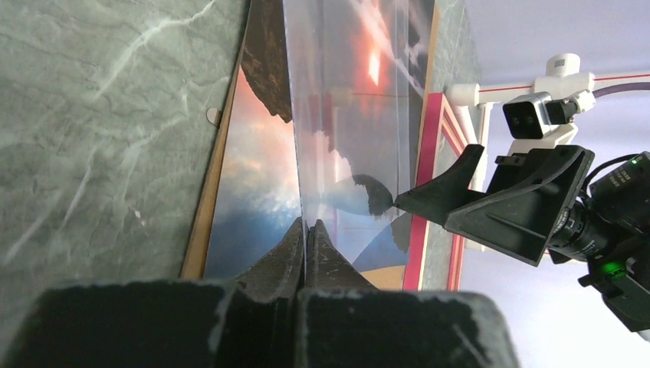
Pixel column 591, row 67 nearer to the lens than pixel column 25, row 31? No
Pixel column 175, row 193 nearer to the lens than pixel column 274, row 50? Yes
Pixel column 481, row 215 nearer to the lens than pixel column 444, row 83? Yes
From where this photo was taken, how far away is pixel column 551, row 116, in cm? 31.3 cm
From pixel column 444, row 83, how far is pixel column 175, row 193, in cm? 49.9 cm
